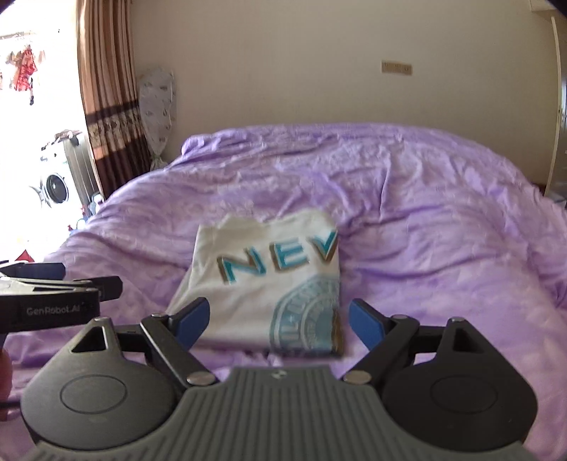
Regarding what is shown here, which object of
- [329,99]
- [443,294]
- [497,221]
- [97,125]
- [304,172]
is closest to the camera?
[443,294]

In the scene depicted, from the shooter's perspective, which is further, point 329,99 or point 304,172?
point 329,99

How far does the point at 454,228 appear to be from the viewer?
41.8cm

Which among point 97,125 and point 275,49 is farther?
point 275,49

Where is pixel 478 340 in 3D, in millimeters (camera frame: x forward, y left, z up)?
(66, -67, -34)

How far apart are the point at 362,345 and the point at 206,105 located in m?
2.217

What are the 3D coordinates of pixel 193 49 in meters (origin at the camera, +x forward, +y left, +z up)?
(1.713, 0.720, 1.560)

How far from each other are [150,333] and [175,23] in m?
2.528

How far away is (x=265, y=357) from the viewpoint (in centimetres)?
30.3

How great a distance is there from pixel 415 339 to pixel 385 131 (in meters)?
1.330

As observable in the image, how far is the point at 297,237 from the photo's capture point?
487mm

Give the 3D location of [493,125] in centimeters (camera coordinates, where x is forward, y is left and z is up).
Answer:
(168.0, -195.0, 103.8)

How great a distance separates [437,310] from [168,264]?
434 millimetres

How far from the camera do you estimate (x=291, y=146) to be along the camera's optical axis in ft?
3.377

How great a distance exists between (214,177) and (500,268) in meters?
0.745

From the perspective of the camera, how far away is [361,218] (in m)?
0.563

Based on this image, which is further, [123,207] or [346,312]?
[123,207]

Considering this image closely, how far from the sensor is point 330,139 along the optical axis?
3.761ft

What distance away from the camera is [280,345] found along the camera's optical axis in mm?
304

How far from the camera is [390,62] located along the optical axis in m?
1.634

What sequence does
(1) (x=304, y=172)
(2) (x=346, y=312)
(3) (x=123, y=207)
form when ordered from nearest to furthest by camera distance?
1. (2) (x=346, y=312)
2. (3) (x=123, y=207)
3. (1) (x=304, y=172)

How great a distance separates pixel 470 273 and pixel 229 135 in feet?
3.906

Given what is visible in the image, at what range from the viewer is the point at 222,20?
157.4cm
